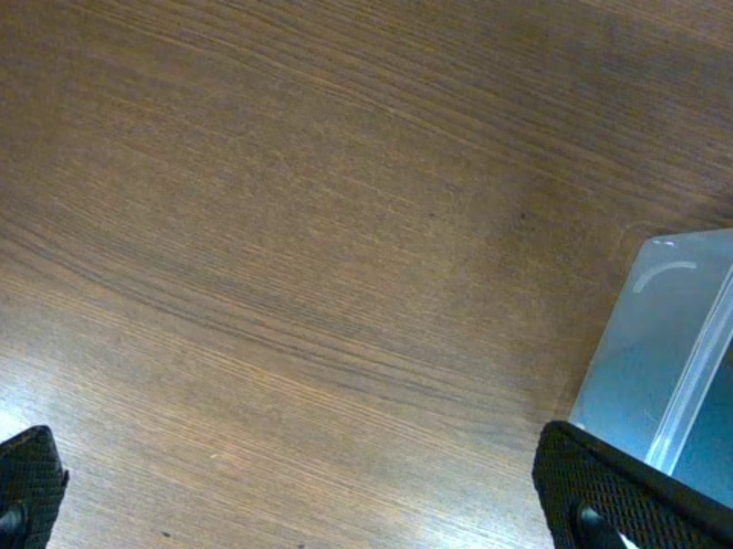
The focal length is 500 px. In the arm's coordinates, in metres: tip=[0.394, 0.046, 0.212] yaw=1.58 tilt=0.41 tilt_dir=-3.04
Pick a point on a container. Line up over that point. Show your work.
Container: at (684, 398)
Where the gripper would land: (315, 313)
Offset right in the image ≈ 0.153 m
Offset up in the image ≈ -0.020 m
Image right, in the arm's axes = (cos(yaw), sin(yaw)) = (cos(1.58), sin(1.58)) = (-0.009, 1.000)
Image up, in the arm's axes = (-sin(yaw), cos(yaw)) = (-1.000, -0.009)
Move = offset right · image right + offset up · image up = 0.153 · (-0.009, 1.000) + (-0.020) · (-1.000, -0.009) = (0.019, 0.153) m
Target = tip + move = (0.394, 0.046) + (0.019, 0.153) = (0.413, 0.199) m
Distance to move = √(0.019² + 0.153²) = 0.154 m
Lined up before moving (within 0.02 m)? 0.154 ≥ 0.02, so no
